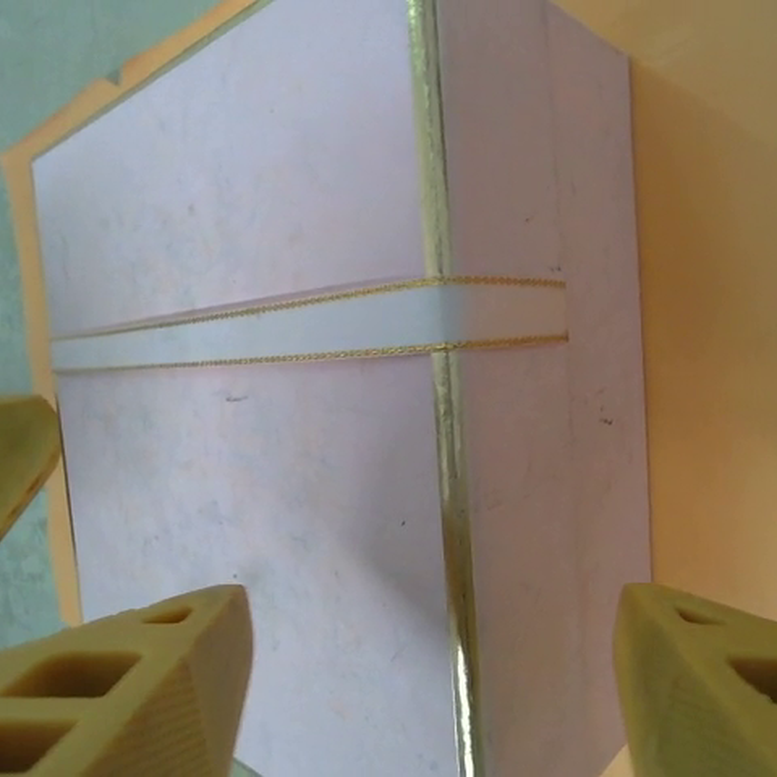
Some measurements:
[INFO] left/right shift for the gift box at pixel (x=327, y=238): 0.7 inches to the left.
[INFO] viewer distance to the gift box: 3.9 inches.
[INFO] the gift box up/down offset (gripper frame): 1.9 inches up.
